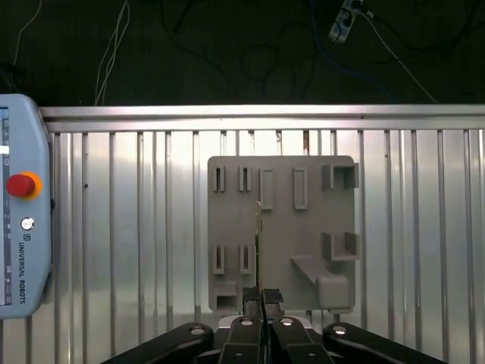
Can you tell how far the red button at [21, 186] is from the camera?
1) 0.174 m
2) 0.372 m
2
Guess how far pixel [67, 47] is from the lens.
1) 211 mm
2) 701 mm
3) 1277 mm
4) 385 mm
3
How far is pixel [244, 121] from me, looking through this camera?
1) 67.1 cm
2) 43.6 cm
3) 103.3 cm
2
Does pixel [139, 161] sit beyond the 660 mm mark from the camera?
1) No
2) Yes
1
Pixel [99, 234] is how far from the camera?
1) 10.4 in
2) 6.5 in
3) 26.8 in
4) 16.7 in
4
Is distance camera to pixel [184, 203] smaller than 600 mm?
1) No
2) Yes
2
